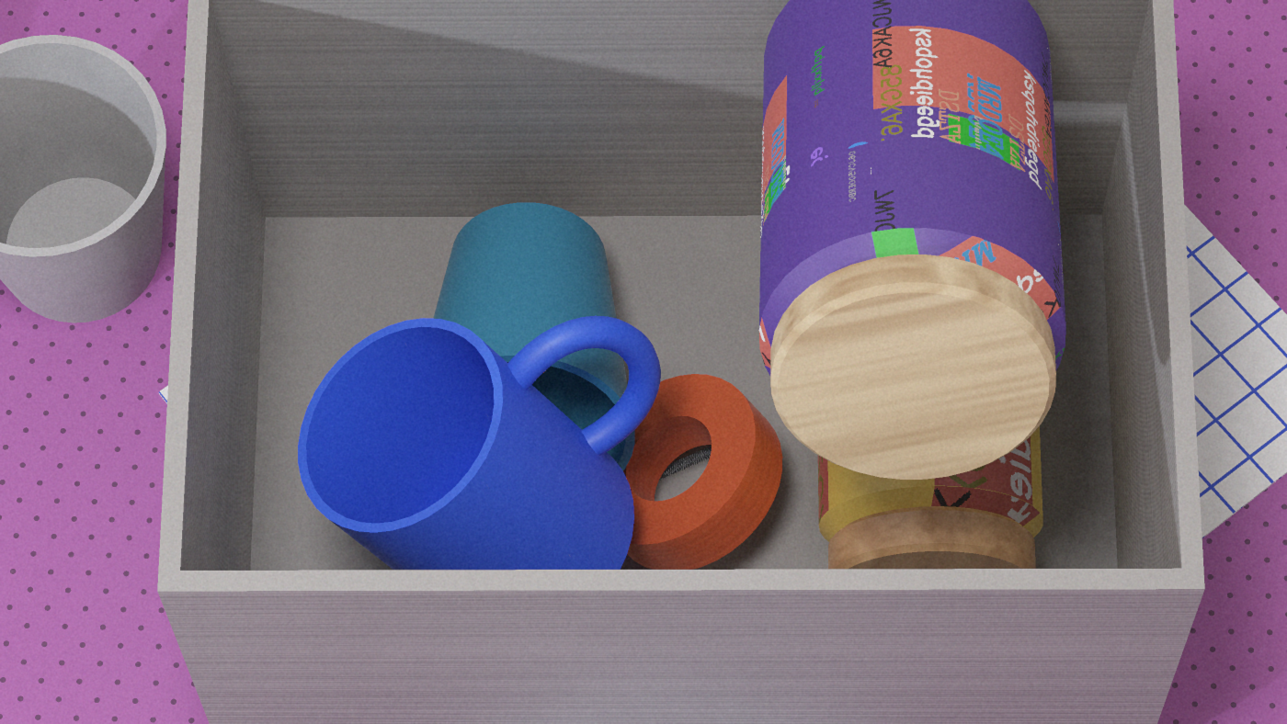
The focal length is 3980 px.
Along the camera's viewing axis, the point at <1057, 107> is 4.2 feet out.
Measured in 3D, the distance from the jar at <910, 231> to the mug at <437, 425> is 0.7 feet.
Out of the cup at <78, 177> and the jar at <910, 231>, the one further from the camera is the cup.
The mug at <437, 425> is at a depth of 4.2 feet.
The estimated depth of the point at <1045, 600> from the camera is 3.8 feet.
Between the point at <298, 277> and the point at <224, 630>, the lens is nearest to the point at <224, 630>.
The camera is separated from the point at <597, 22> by 4.0 feet.
